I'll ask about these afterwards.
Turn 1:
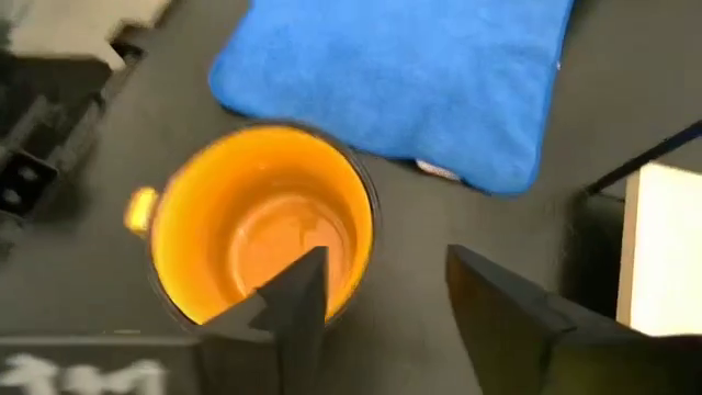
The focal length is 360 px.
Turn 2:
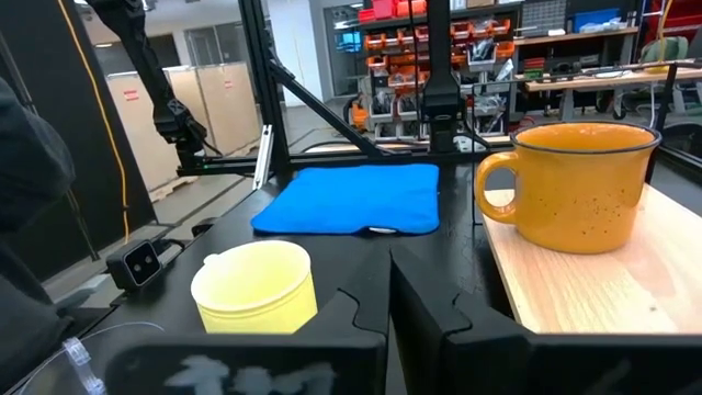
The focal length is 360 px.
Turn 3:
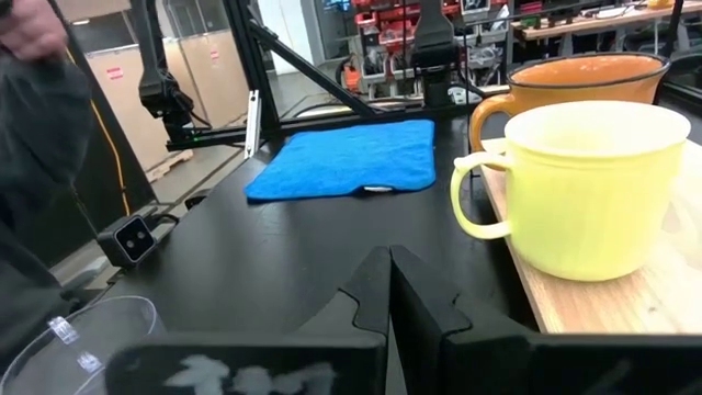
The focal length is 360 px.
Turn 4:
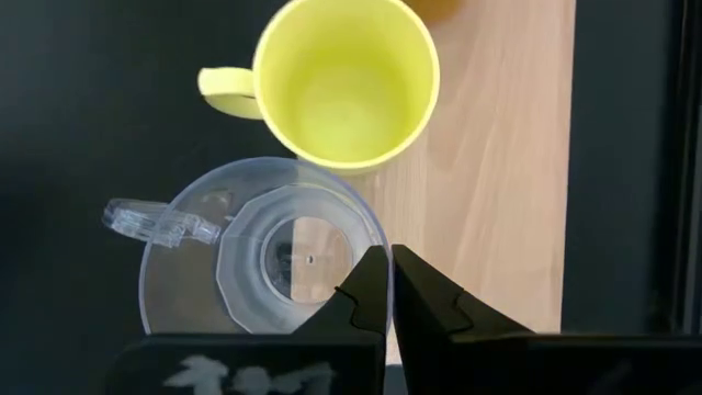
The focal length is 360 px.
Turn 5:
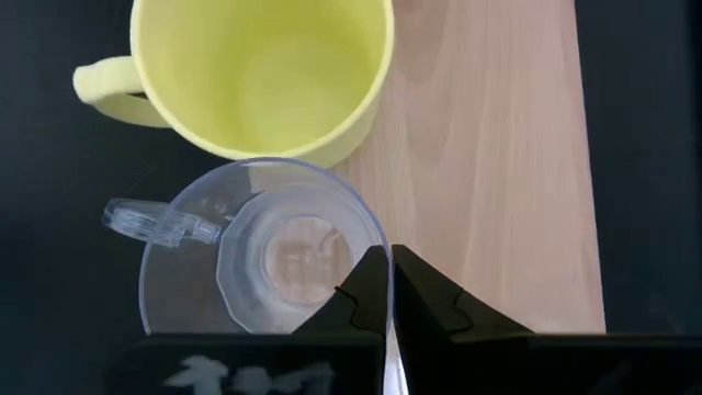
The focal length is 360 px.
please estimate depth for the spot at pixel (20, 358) 245 mm
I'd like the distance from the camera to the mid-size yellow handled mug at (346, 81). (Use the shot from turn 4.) 248 mm
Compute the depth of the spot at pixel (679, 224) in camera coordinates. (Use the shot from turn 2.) 332 mm
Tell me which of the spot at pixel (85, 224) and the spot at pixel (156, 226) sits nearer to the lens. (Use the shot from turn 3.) The spot at pixel (156, 226)
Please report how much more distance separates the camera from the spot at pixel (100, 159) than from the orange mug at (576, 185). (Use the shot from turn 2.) 2102 mm
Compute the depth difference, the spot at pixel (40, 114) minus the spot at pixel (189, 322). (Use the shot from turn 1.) 103 mm
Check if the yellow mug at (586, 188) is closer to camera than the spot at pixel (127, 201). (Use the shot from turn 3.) Yes
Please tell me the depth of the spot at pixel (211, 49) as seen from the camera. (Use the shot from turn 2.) 4723 mm
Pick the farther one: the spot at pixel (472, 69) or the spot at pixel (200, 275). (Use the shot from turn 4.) The spot at pixel (472, 69)
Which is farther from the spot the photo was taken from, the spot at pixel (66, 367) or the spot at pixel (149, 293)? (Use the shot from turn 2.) The spot at pixel (149, 293)
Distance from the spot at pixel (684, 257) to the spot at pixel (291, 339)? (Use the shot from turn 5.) 330 mm
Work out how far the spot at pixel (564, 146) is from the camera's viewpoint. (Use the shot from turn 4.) 265 mm
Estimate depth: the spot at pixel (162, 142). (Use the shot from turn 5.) 244 mm
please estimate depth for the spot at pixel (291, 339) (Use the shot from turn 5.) 35 mm
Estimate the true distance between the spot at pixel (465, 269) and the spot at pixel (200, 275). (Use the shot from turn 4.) 188 mm
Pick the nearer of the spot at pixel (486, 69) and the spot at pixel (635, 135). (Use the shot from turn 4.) The spot at pixel (486, 69)
